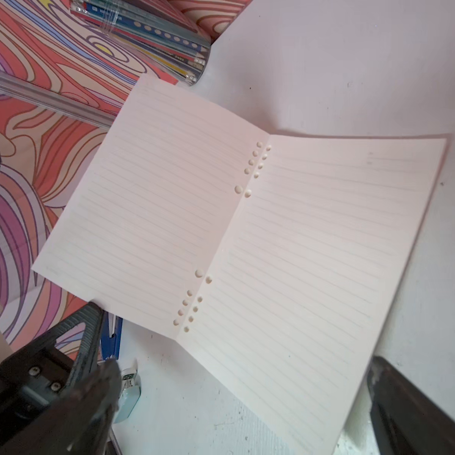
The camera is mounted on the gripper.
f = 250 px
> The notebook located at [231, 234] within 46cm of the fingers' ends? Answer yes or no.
yes
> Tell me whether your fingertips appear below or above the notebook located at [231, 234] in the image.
below
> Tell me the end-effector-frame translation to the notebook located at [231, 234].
left 2.0cm, down 4.1cm, forward 18.0cm
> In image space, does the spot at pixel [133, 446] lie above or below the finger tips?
below
